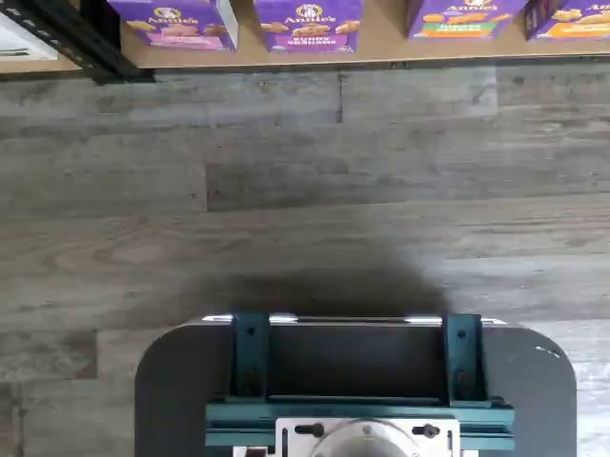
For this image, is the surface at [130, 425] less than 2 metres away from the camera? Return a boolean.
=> True
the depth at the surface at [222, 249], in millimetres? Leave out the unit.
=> 991
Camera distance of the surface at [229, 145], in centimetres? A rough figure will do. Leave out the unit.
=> 99
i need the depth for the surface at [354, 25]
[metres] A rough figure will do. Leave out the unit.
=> 0.80
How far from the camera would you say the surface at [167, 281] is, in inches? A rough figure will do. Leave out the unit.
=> 39
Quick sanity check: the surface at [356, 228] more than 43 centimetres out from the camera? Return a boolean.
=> True
